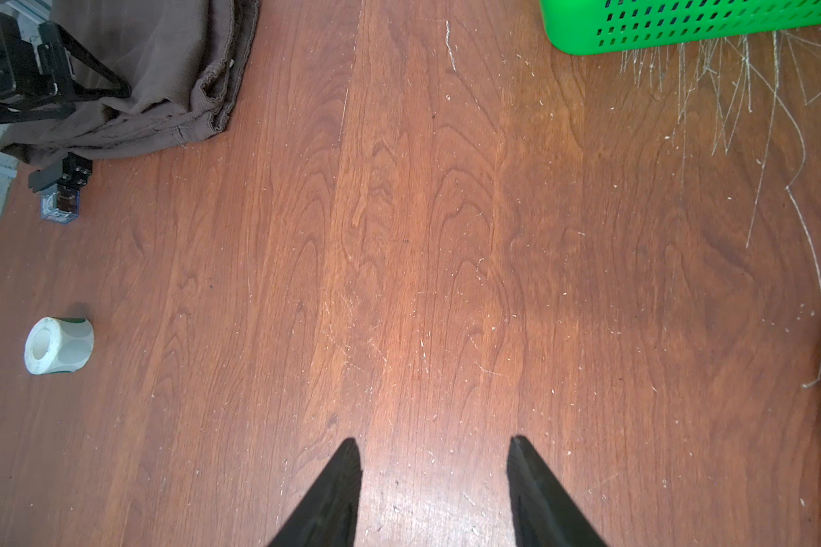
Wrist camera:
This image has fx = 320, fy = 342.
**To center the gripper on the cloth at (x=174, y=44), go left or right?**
left

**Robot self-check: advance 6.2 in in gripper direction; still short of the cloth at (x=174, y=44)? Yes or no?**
yes

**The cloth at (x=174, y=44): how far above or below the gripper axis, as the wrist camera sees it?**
5.6 in up

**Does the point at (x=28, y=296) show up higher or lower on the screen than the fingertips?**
higher

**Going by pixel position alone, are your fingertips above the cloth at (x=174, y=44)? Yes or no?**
no

